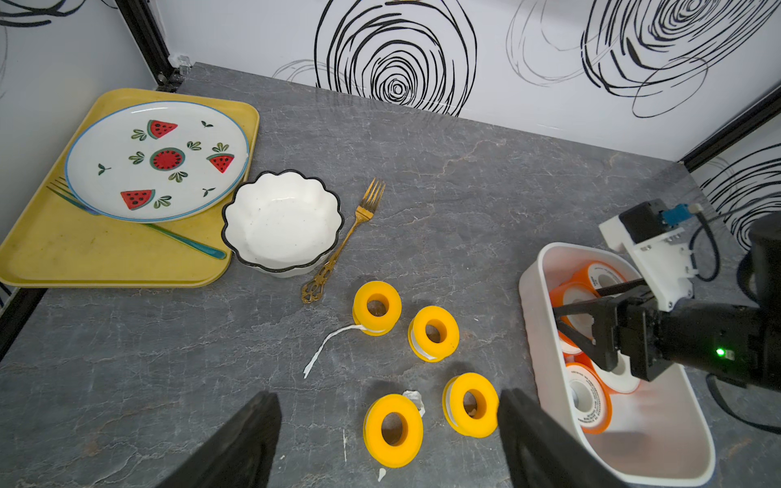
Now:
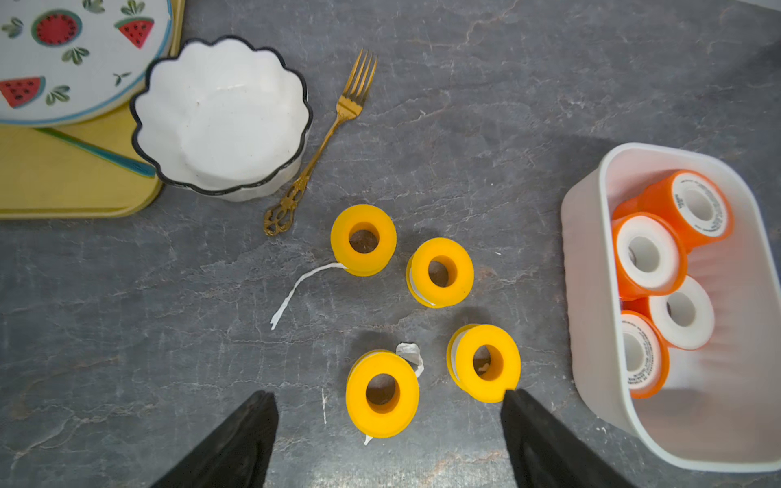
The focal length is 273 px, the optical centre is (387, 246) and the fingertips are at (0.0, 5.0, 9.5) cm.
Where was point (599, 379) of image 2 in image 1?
[559, 415]
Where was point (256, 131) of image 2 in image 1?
[299, 228]
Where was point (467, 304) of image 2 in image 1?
[456, 359]
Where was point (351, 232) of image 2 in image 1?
[368, 301]
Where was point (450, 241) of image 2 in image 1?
[440, 308]
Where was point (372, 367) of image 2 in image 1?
[385, 407]
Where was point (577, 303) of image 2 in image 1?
[537, 357]
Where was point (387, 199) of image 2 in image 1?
[392, 277]
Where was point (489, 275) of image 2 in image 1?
[470, 337]
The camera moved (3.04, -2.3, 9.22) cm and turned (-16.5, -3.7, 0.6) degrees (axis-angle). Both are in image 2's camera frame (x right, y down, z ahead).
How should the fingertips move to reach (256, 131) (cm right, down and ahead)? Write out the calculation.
In image 1: (299, 228)
Lens distortion: small
Without the rotation = (299, 228) rotated by (16.5, 3.7, -0.6) degrees = (313, 147)
Parallax in x = 313 - 256 = 57 px
Pixels from centre = 313 - 387 = -74 px
Depth = (focal length · move right - pixels from centre · move ahead) / parallax = (273 · 3.04 - (-74) · 9.22) / 57 = (829.92 - (-682.28)) / 57 = 1512.2 / 57 = 26.5 cm
Right of the camera ≈ -12.8 cm
Down from the camera ≈ -10.4 cm
Offset = (right, down, depth) - fingertips = (-12.8, -10.4, 26.5) - (0.0, 5.0, 9.5) = (-12.8, -15.4, 17.0) cm
Between the fingers? no
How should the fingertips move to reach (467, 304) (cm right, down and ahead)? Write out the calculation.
In image 1: (456, 359)
Lens distortion: small, but non-square pixels can throw off triangulation
Estimated depth ≈ 26.5 cm
Right of the camera ≈ 7.8 cm
Down from the camera ≈ 5.3 cm
Offset = (right, down, depth) - fingertips = (7.8, 5.3, 26.5) - (0.0, 5.0, 9.5) = (7.8, 0.3, 17.0) cm
Between the fingers? no
